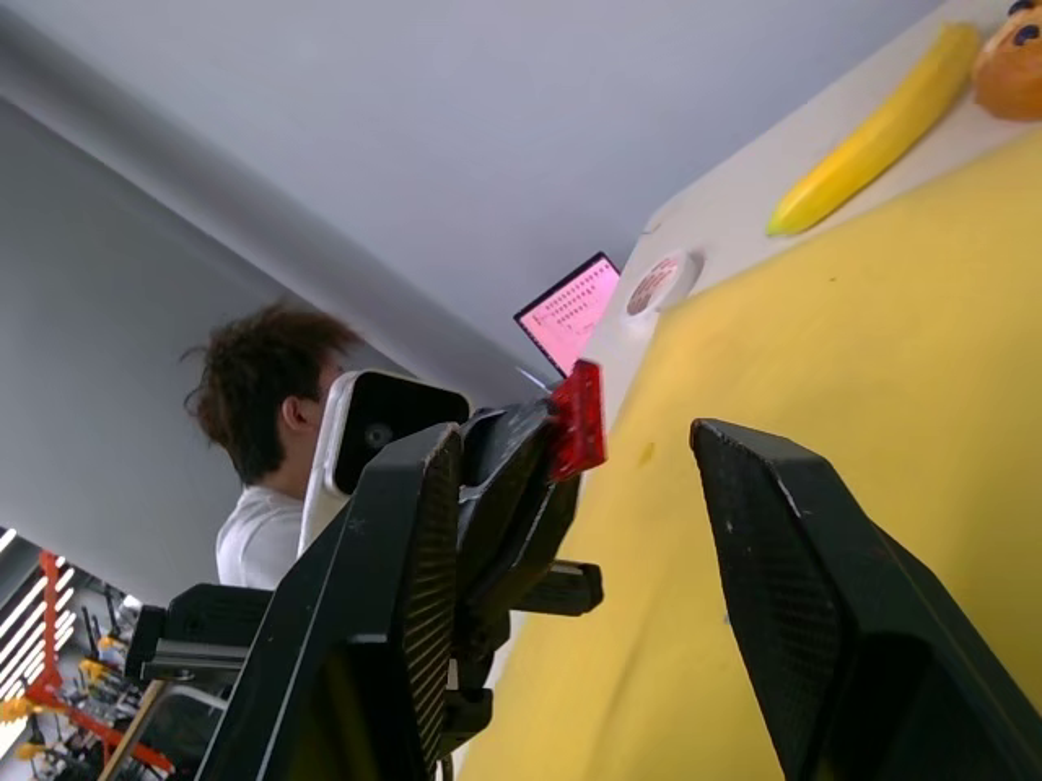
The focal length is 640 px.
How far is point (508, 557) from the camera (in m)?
0.11
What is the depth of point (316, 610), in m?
0.06
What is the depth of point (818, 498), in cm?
7.1
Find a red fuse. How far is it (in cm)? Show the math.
Position in the image: (577, 420)
Endpoints: (576, 362), (578, 474)
Apparent size = √((578 - 576)² + (474 - 362)²) = 112 px
True size ≈ 1.8 cm
Distance = focal length × true size / apparent size = 640 × 1.8 / 112 = 10.3 cm
